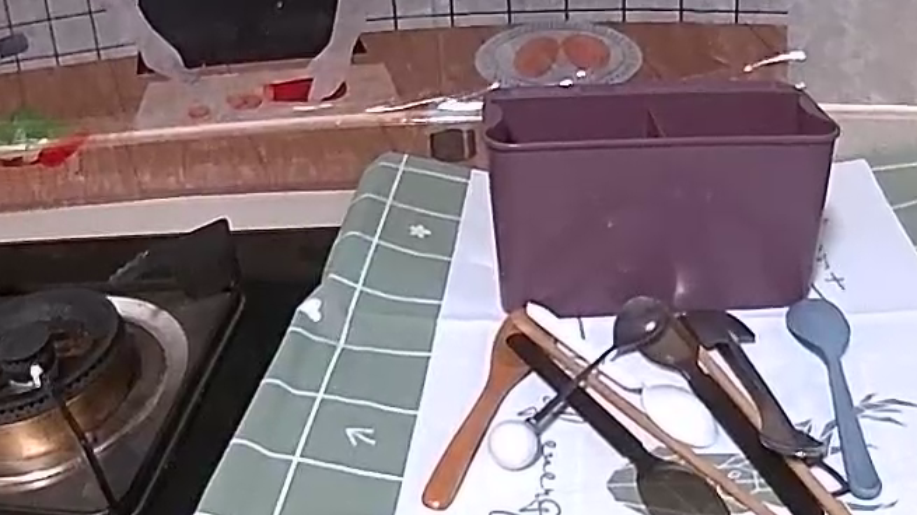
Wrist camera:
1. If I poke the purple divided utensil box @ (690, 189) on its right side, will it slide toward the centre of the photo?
Yes
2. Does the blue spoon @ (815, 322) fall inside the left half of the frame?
No
